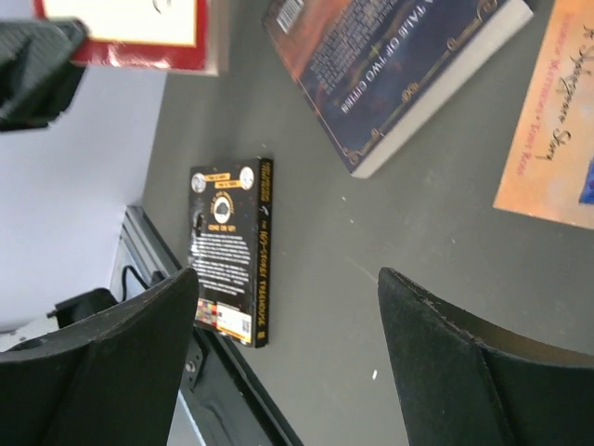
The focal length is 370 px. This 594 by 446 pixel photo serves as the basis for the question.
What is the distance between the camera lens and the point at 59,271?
72.8 centimetres

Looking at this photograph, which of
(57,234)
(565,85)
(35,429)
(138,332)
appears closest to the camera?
(35,429)

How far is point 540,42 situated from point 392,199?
12.8 centimetres

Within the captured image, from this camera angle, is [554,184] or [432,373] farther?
[554,184]

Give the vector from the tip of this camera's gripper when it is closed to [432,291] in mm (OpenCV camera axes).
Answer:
(97, 24, 99)

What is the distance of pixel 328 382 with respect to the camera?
32.0 centimetres

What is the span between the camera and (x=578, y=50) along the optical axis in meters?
0.185

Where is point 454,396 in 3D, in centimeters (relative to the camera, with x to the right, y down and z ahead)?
(3.5, 3.8, 8.0)

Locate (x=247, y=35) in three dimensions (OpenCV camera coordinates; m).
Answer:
(-0.058, -0.221, 0.419)

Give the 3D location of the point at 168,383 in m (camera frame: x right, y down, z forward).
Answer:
(-0.040, 0.049, 0.113)

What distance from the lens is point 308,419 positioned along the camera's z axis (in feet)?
1.111

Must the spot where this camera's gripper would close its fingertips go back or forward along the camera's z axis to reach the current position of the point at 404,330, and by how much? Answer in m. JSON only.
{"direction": "back", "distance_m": 0.034}

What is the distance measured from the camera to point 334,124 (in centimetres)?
29.0

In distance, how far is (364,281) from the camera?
0.292 metres

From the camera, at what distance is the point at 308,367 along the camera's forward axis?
339 millimetres

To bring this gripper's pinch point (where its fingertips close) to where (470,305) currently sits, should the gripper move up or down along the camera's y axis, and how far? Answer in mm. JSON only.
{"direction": "down", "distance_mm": 30}

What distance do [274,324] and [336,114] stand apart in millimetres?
218

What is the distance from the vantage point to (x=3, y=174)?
1.939 ft

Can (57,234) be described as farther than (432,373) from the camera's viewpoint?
Yes

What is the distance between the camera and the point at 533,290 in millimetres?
203

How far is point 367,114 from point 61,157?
1.932 ft

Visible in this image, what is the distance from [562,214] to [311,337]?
22.4 cm

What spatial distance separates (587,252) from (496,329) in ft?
0.468

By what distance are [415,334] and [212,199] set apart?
0.356 m

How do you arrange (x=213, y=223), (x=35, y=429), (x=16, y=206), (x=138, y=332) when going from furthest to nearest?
1. (x=16, y=206)
2. (x=213, y=223)
3. (x=138, y=332)
4. (x=35, y=429)

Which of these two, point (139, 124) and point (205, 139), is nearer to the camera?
point (205, 139)

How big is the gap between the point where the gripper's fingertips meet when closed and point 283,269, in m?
0.220
